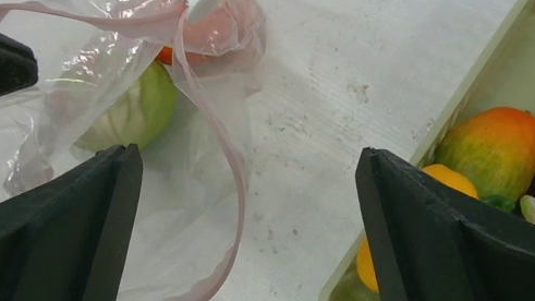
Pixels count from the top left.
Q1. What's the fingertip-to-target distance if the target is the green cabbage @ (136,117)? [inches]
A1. 9.3 inches

